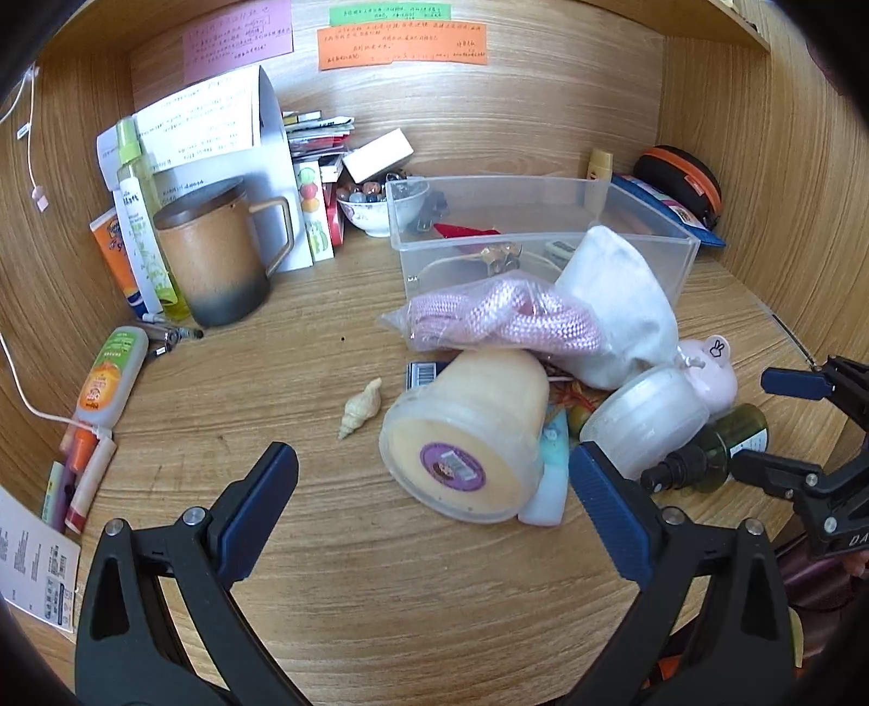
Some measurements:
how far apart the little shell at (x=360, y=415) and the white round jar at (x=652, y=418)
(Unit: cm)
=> About 15 centimetres.
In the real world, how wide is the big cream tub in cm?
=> The big cream tub: about 6 centimetres.
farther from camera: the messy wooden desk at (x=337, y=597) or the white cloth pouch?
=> Probably the white cloth pouch.
